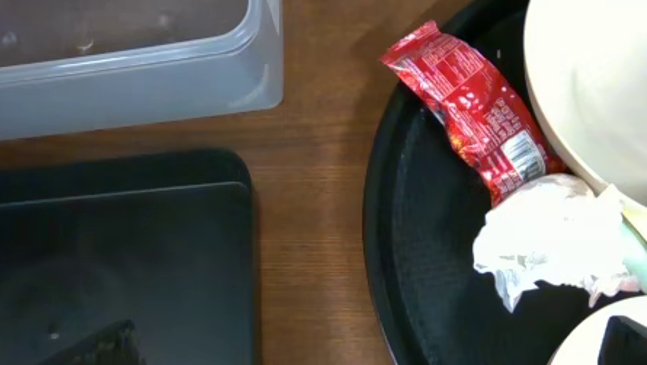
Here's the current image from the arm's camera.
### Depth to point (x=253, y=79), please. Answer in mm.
about 272 mm

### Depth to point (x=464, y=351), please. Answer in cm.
about 25.5 cm

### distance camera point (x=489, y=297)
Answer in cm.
about 26.1 cm

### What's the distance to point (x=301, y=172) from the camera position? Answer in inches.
about 12.0 in

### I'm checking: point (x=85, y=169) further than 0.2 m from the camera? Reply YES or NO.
YES

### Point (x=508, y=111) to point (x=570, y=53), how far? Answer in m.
about 0.068 m

